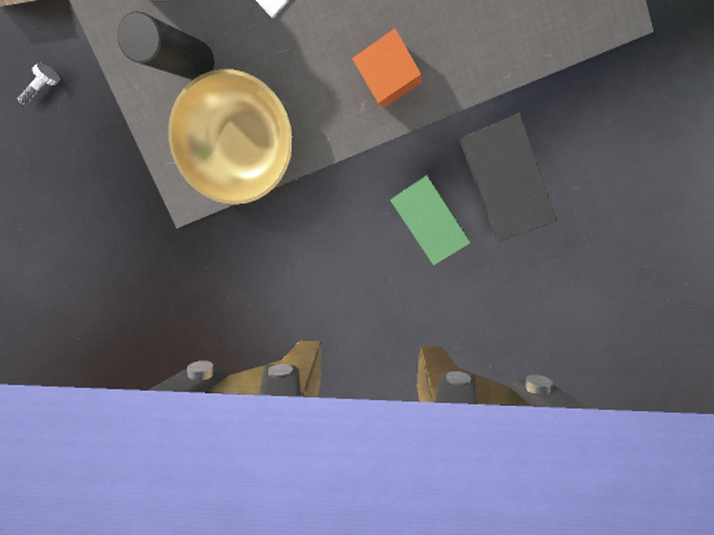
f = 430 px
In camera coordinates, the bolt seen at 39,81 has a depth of 0.383 meters.
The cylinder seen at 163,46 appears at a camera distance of 0.295 meters.
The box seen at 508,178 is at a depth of 0.320 meters.
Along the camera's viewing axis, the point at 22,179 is 0.425 meters out.
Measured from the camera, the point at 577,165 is 0.337 meters away.
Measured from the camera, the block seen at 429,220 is 0.347 meters away.
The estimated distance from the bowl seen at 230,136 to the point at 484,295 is 0.262 meters.
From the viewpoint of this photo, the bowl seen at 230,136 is 0.372 meters away.
